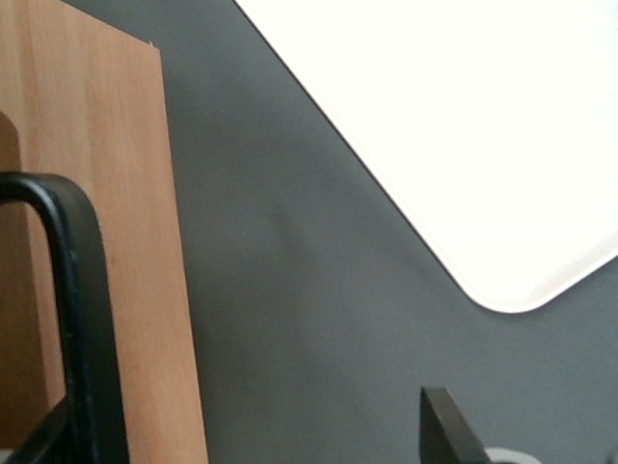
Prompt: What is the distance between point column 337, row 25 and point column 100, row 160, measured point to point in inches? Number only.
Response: 9.0

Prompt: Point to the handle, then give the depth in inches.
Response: column 86, row 337, 4.7 inches

